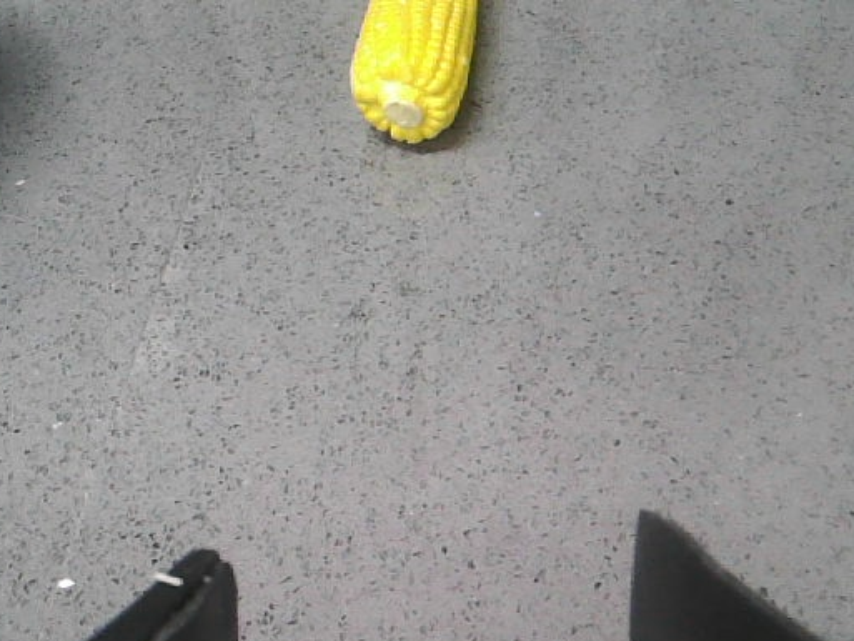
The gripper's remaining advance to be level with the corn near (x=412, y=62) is 27.9 centimetres.
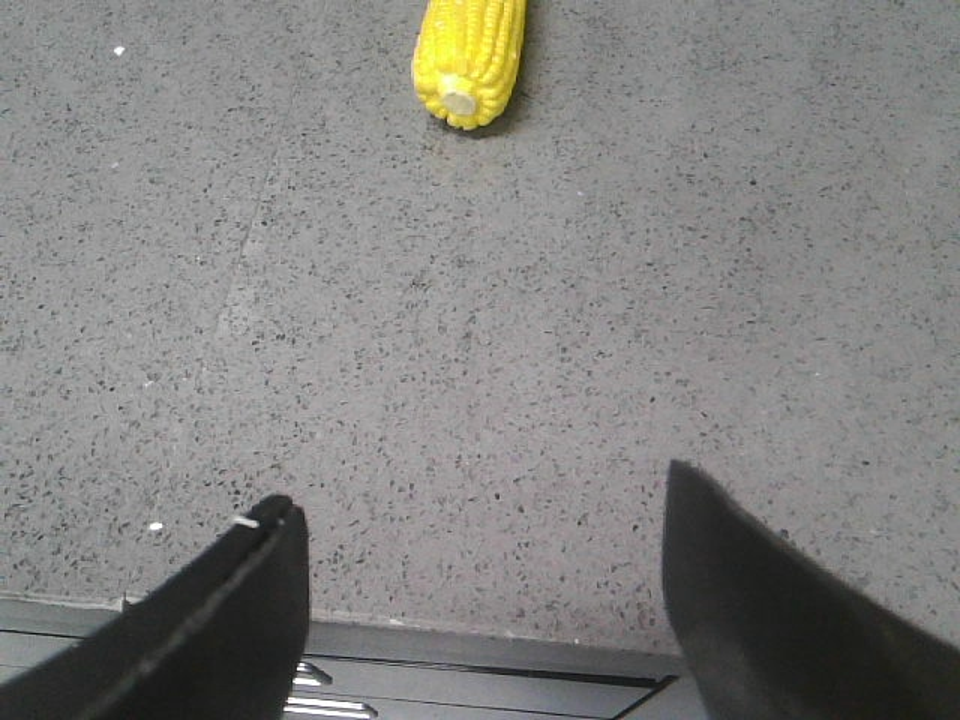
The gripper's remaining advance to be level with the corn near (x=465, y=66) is 27.5 centimetres.
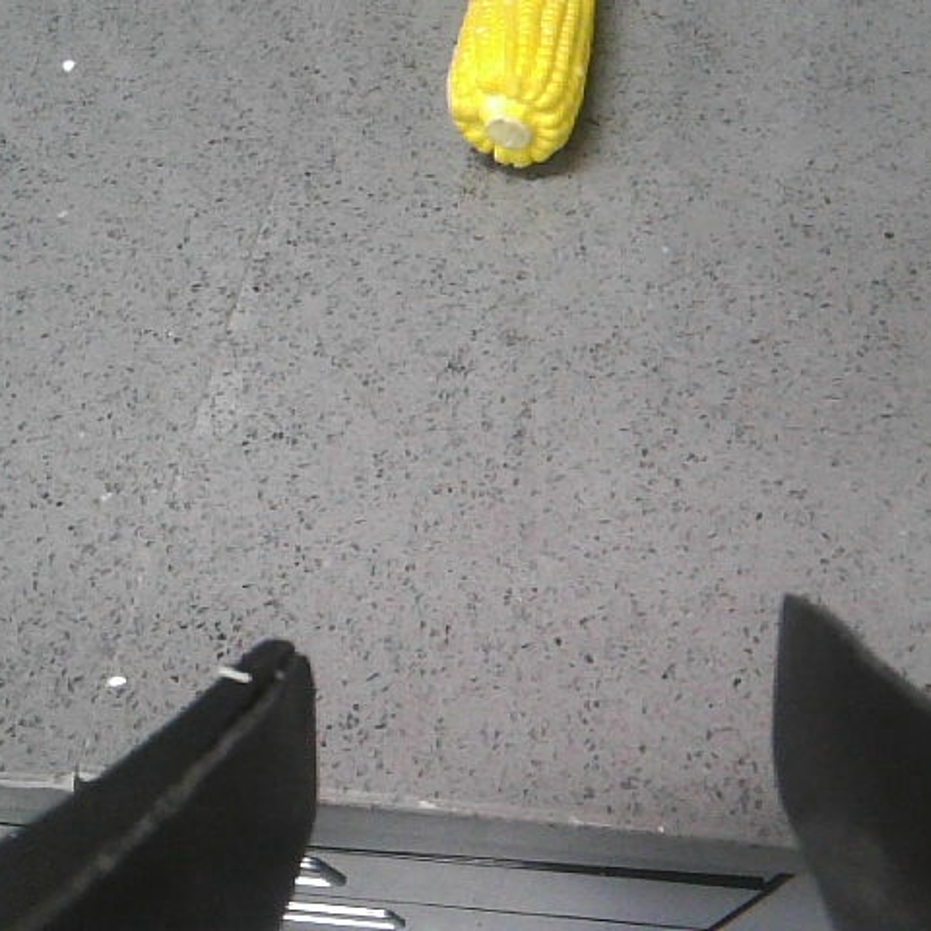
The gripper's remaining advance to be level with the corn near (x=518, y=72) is 28.0 centimetres.
